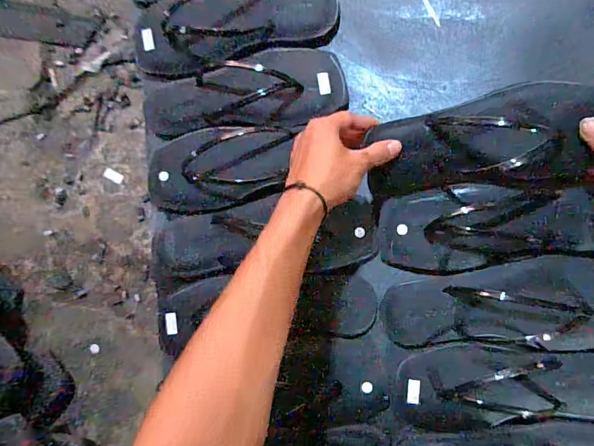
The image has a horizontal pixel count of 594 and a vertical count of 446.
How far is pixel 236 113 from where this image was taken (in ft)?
1.63

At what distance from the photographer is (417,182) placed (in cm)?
42.2

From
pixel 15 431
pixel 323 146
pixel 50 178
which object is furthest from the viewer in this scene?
pixel 50 178

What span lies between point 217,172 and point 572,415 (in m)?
0.48

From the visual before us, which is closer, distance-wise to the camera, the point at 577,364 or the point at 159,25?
the point at 577,364

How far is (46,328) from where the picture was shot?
540mm

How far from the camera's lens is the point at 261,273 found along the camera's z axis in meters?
0.28

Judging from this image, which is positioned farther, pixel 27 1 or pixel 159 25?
pixel 27 1

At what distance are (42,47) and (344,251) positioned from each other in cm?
47.7

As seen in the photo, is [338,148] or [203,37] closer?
[338,148]

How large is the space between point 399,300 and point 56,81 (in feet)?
1.71

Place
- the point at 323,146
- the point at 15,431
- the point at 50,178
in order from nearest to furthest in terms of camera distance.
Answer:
the point at 323,146 < the point at 15,431 < the point at 50,178

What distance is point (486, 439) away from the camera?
14.85 inches

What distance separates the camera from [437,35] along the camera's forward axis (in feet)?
1.43

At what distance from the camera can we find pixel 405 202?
42.9 cm

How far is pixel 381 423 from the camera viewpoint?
411 mm

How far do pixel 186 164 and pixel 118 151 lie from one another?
107 mm

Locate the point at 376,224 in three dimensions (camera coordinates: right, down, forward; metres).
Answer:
(0.094, 0.003, 0.441)

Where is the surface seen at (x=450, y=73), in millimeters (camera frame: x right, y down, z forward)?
(177, -171, 431)

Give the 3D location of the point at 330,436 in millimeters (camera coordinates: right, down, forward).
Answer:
(38, 229, 412)

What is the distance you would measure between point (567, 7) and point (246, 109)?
38.1 centimetres

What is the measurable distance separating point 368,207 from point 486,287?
157mm

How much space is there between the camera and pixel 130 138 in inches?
21.56
